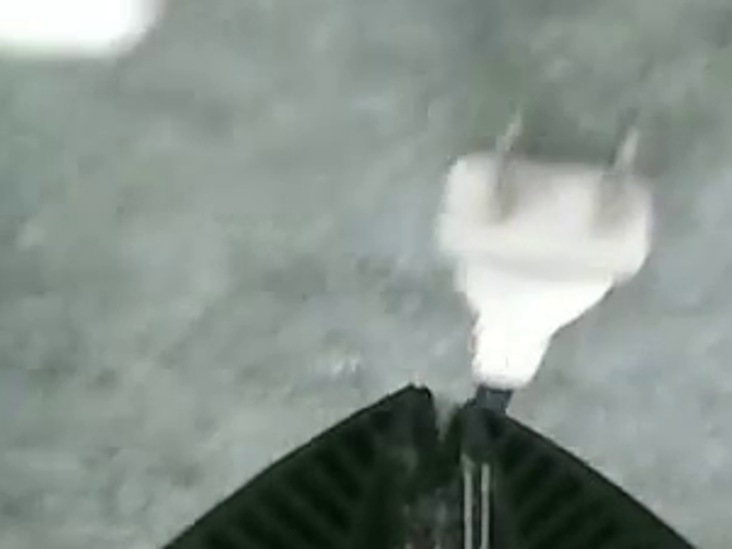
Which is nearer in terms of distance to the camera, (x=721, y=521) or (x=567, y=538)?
(x=567, y=538)

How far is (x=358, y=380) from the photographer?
16.1 centimetres

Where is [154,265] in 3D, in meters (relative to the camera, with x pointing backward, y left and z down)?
(-0.142, 0.026, -0.001)

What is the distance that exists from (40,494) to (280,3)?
99 millimetres

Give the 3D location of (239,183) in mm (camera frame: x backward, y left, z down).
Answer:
(-132, 15, -11)

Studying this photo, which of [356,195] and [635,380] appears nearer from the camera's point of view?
[356,195]

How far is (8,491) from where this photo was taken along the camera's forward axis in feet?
0.585

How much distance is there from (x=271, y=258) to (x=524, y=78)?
41 millimetres

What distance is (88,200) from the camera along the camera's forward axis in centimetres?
13.4

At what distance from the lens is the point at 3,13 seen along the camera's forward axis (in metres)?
0.091

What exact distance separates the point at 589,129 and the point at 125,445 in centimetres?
8.7

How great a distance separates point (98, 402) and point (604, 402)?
74mm

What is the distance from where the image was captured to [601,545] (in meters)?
0.107

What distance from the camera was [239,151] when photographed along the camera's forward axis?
5.05 inches

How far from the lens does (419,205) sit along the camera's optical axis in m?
0.135

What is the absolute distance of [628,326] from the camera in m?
0.153
